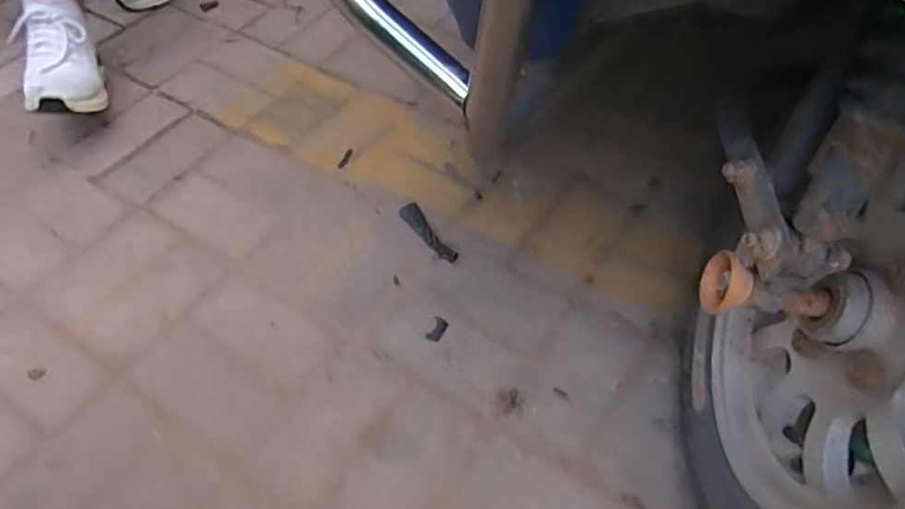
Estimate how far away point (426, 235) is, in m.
0.794
